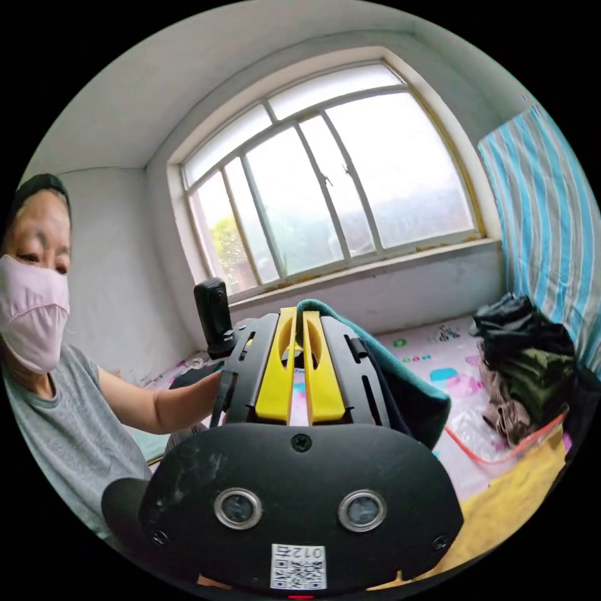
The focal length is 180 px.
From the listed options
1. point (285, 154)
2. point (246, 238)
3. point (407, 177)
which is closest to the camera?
point (407, 177)

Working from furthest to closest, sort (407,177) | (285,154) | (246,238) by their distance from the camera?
(246,238), (285,154), (407,177)

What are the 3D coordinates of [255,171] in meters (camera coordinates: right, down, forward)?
(-0.452, -1.299, 1.376)

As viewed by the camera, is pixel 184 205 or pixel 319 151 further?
pixel 184 205

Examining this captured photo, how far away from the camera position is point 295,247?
1.550 meters

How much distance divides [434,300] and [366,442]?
1368 mm

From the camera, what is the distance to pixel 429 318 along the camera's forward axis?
1.110 metres

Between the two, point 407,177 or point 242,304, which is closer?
point 407,177

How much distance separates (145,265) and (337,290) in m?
2.468

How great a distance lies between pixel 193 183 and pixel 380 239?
2249 millimetres

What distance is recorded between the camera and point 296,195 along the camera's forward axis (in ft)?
4.455

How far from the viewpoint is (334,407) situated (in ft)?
0.203

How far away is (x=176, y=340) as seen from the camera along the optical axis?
213.5 cm

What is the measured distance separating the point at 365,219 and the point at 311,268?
62.7 centimetres

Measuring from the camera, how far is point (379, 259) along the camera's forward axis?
128.5 centimetres

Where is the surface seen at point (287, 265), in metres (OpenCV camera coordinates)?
(-0.141, -0.382, 1.643)

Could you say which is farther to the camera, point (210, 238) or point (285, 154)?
point (210, 238)

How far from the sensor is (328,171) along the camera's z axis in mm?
1186

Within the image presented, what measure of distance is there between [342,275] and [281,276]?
2.136 feet

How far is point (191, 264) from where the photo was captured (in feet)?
5.870

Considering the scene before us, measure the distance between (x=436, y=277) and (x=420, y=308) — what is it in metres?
0.252

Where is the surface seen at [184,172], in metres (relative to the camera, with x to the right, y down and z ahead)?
(-1.573, -1.782, 1.628)

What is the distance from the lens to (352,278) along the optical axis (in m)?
1.212
